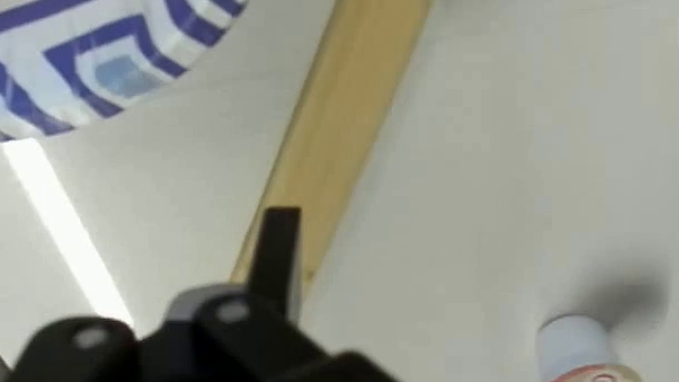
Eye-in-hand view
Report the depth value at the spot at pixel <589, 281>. 284 millimetres
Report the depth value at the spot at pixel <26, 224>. 251 millimetres
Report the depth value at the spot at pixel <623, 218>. 265 millimetres
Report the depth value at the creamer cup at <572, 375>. 272 millimetres
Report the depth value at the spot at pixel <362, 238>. 265 millimetres
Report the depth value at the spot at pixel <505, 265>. 277 millimetres
